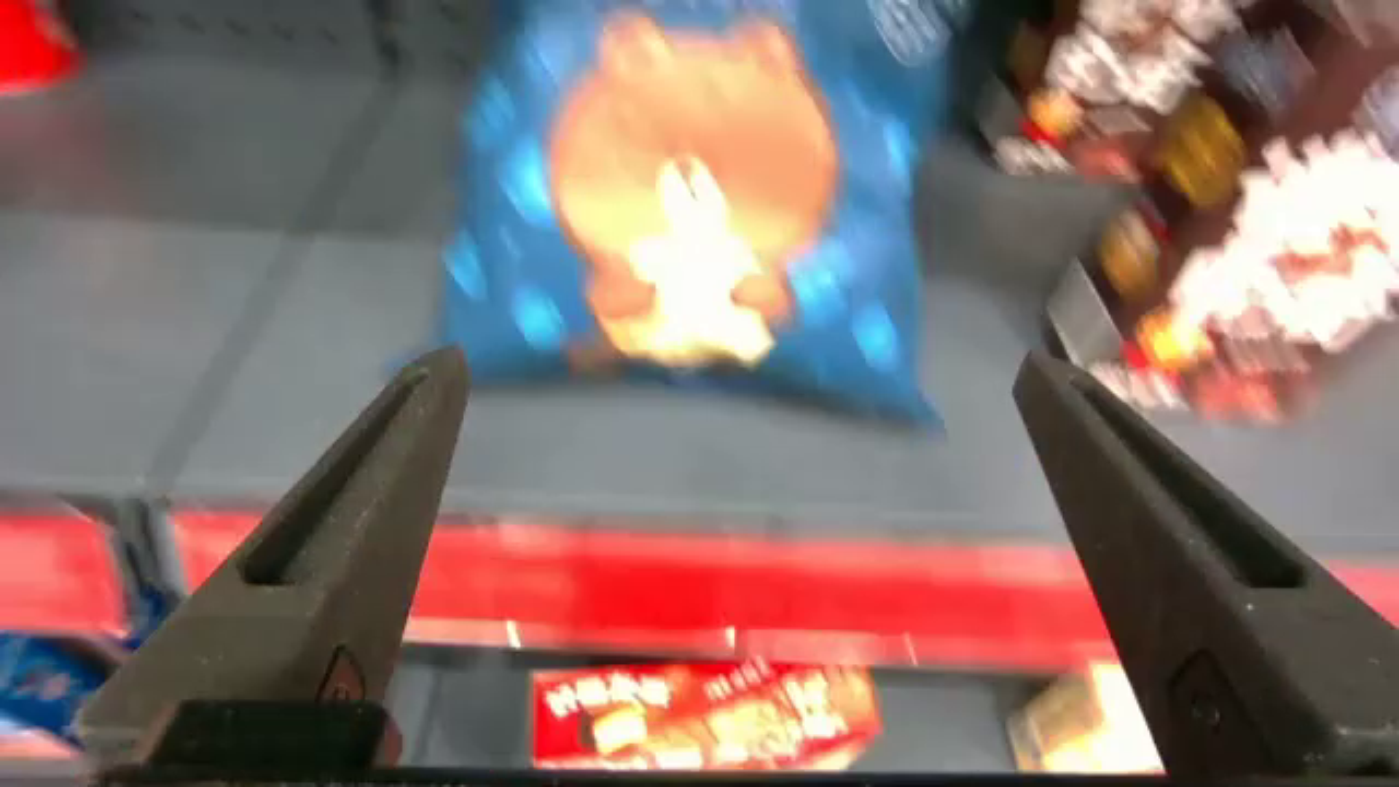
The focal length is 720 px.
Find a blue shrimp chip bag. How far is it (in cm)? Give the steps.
Position in the image: (683, 250)
Edge pixels: (462, 181), (909, 209)
Size in pixels = √((909 - 462)² + (209 - 181)²) = 448 px
Physical size ≈ 14.2 cm
Distance = focal length × physical size / size in pixels = 720 × 14.2 / 448 = 22.8 cm
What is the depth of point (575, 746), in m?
0.470
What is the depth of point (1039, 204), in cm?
39.2
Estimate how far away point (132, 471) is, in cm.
22.9
